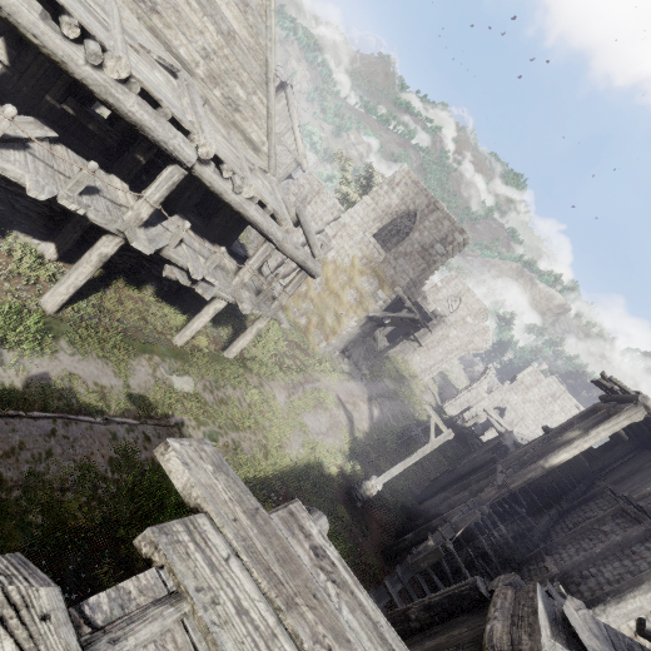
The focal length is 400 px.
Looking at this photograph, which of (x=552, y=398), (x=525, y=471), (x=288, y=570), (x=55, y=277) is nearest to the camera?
(x=288, y=570)

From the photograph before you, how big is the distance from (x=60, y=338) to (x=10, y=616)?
920 cm

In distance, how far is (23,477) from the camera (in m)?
6.54

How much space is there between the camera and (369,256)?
24113 mm

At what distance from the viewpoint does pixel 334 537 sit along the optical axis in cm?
1274

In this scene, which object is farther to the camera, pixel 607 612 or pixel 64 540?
pixel 607 612

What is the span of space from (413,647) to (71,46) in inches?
444

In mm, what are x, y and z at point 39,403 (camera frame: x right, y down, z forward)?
(-5402, 1457, 7643)

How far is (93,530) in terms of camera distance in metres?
7.10

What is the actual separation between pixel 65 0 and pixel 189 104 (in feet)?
9.64

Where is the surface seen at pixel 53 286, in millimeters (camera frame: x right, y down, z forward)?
(-6431, -955, 9414)

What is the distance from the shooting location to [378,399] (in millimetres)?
28303

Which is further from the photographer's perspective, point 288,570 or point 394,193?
point 394,193

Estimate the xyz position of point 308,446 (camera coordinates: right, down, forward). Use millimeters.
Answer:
(-651, 4651, 15843)

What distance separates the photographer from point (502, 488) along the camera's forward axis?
46.6ft

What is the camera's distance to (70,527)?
6.77 m

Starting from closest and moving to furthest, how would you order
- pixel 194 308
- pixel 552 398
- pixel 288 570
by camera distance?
pixel 288 570 → pixel 194 308 → pixel 552 398

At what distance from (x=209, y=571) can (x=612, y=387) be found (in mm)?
17931

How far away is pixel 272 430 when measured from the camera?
14.3 metres

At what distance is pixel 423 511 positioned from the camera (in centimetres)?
1945

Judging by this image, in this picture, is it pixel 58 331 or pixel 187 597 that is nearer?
pixel 187 597

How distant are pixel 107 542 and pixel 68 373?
11.3 feet

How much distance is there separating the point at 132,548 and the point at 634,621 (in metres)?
10.2
